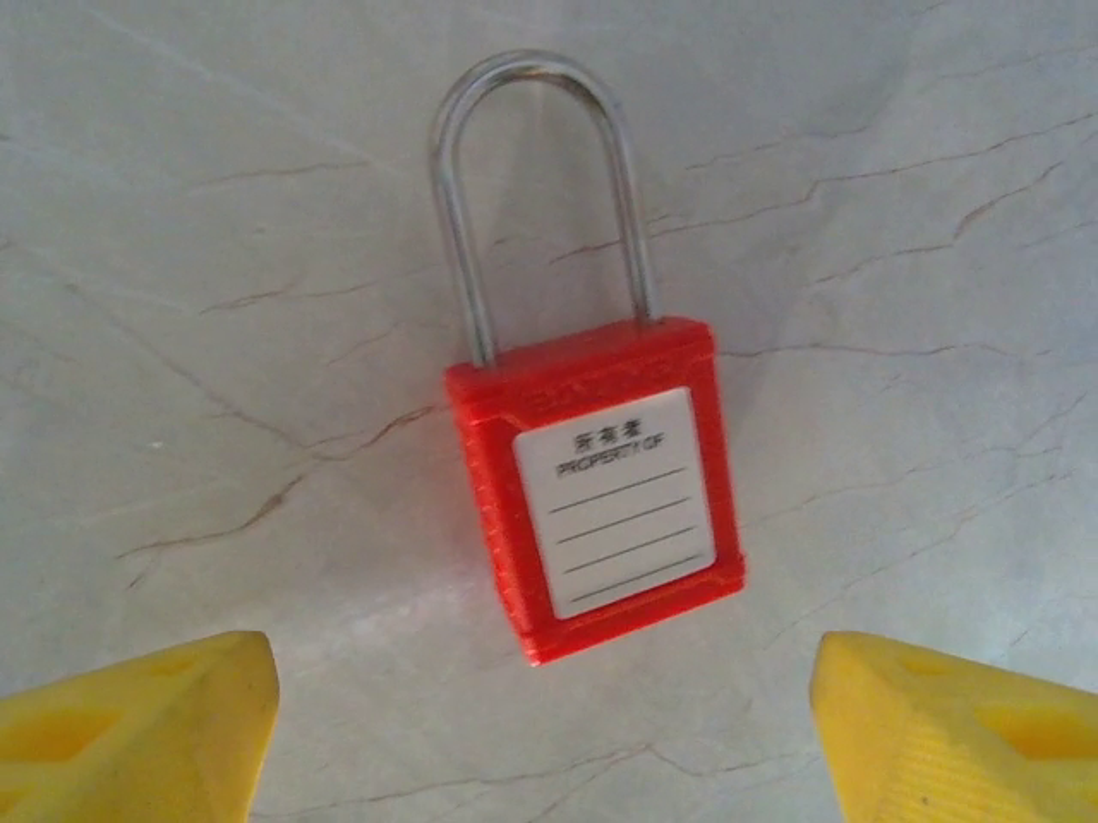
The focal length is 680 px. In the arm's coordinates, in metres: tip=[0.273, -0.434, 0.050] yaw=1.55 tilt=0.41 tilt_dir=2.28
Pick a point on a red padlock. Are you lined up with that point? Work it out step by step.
Red padlock: at (596, 489)
Going straight down, the gripper lands at: (526, 638)
Gap right in the picture ~ 0.011 m
Gap up in the picture ~ 0.022 m
Picture right, in the arm's axes = (cos(yaw), sin(yaw)) = (cos(1.55), sin(1.55)) = (0.021, 1.000)
Picture up, in the arm's axes = (-sin(yaw), cos(yaw)) = (-1.000, 0.021)
Move = gap right * picture right + gap up * picture up = 0.011 * (0.021, 1.000) + 0.022 * (-1.000, 0.021) = (-0.022, 0.011) m
New position = tip + move = (0.273, -0.434) + (-0.022, 0.011) = (0.251, -0.423) m
Distance to move = sqrt((-0.022)**2 + 0.011**2) = 0.025 m
Lined up (within 0.02 m)? 0.025 >= 0.02, so no
